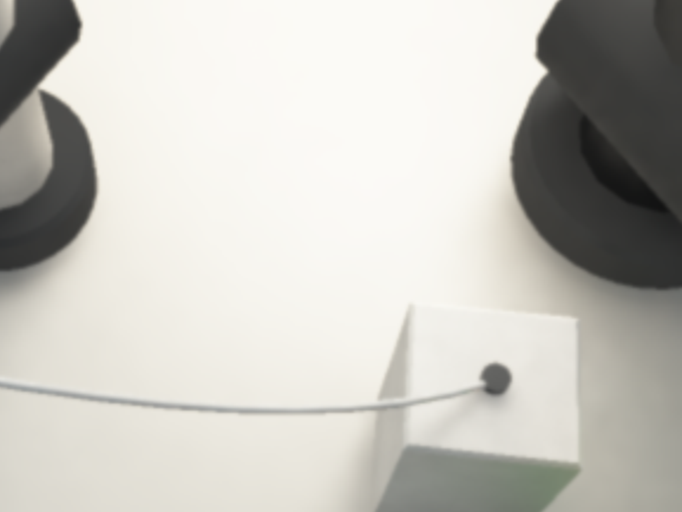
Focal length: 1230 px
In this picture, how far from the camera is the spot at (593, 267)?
666 mm
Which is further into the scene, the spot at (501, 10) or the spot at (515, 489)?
the spot at (501, 10)
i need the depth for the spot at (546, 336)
518 mm
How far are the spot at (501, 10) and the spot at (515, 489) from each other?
327 mm
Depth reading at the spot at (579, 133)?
673 mm
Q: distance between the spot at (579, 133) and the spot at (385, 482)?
232 mm
